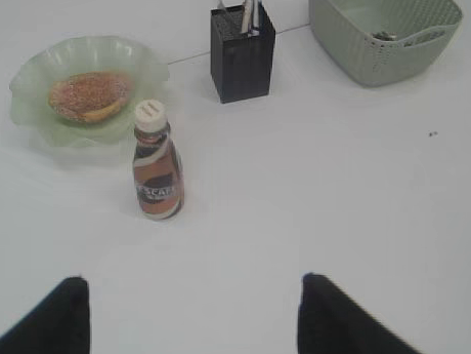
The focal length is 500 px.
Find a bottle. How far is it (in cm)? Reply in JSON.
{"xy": [158, 169], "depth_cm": 53.6}
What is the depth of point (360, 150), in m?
0.66
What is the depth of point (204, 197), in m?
0.63
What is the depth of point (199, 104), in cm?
72.9
